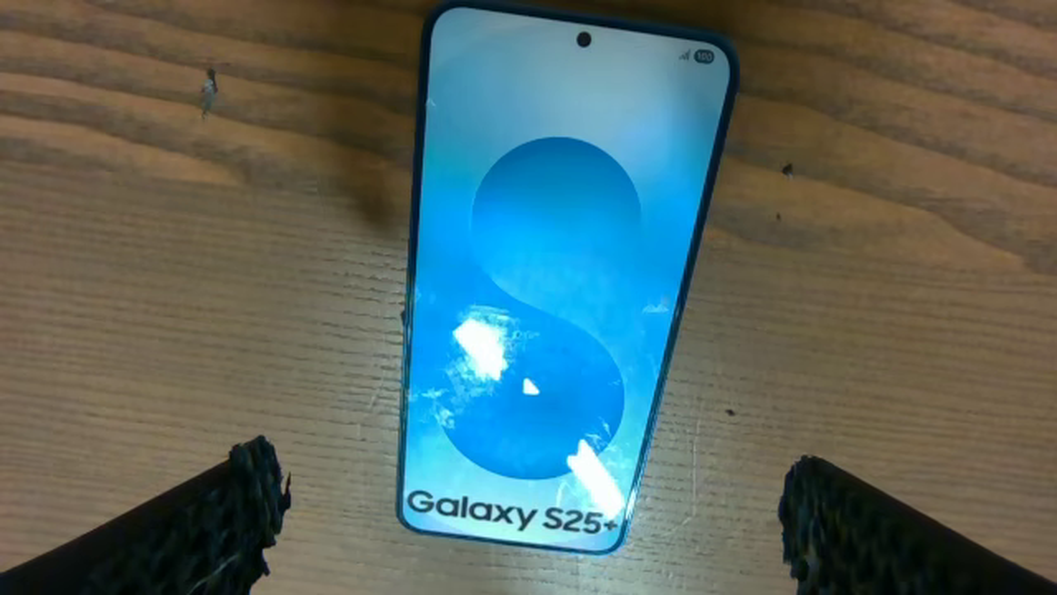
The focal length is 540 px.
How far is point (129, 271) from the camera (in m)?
0.152
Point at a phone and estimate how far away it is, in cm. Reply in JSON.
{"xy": [573, 104], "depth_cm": 12.8}
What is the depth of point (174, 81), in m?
0.135
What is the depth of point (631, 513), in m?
0.171
